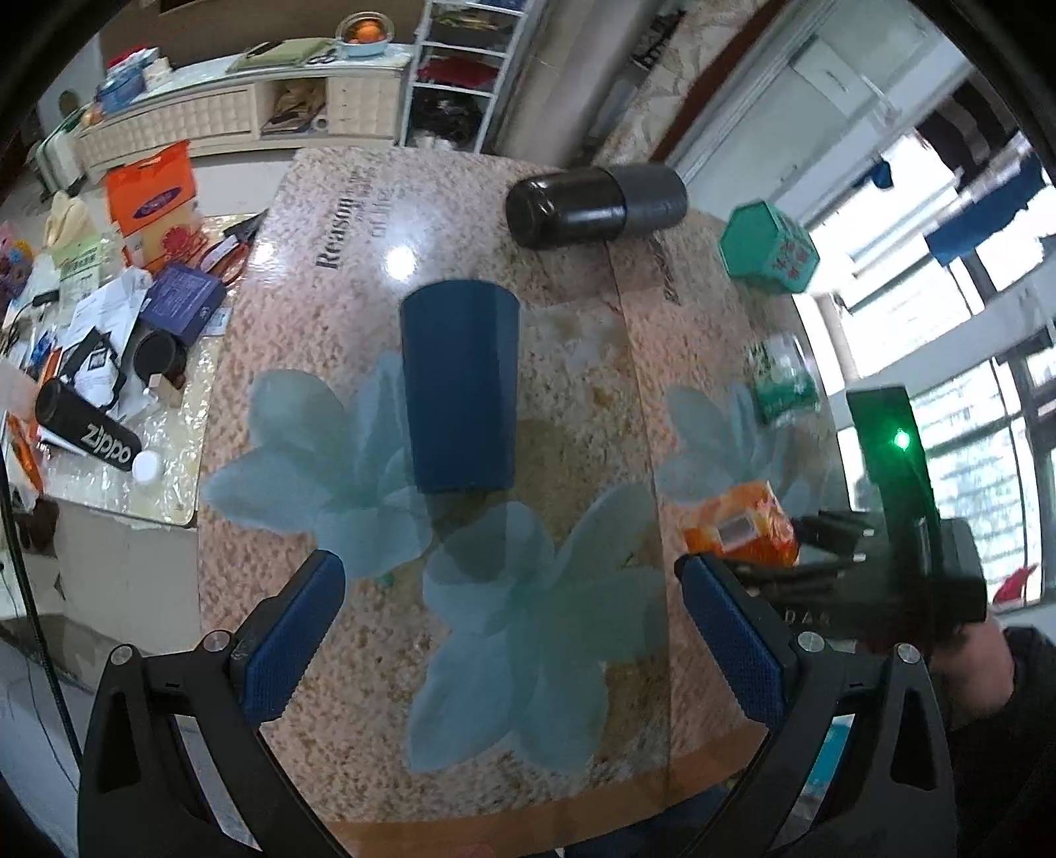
Would the dark blue cup near (460, 329) be too wide to fit between fingers spread 1 inch apart?
Answer:
Yes.
Getting the black cylinder near (592, 204) to the teal box near (767, 251) means moving it which way on screen, right or left?
Answer:
Right.
On the image's horizontal axis, does the teal box near (767, 251) fall left or right of the dark blue cup near (460, 329)?
Answer:
Right.
If the robot picked up the teal box near (767, 251) and carried it to the dark blue cup near (460, 329), would that object end up farther from the camera or closer to it than where it started?
Answer:
Closer.
